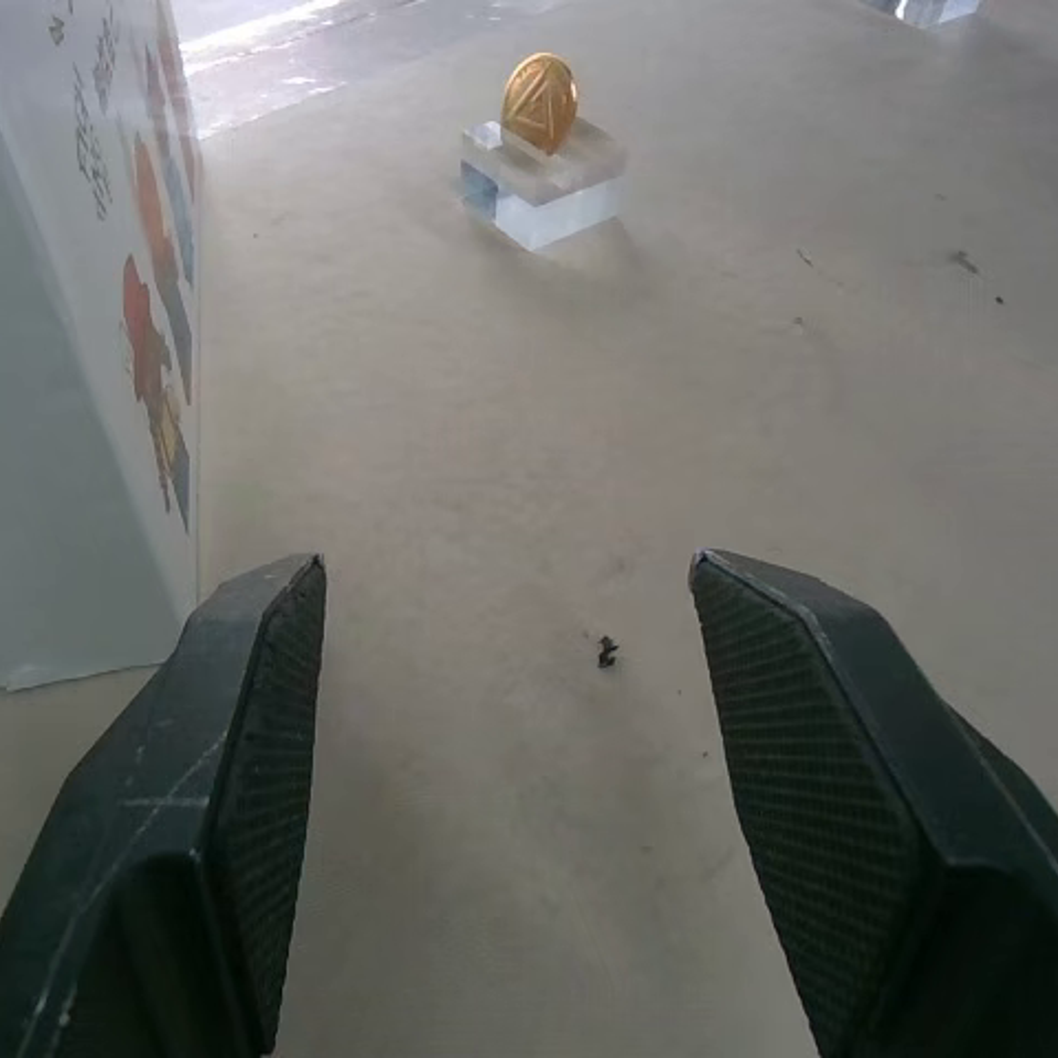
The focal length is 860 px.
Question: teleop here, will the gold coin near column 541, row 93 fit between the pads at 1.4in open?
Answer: Yes.

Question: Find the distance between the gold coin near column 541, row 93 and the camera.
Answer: Approximately 0.211m.

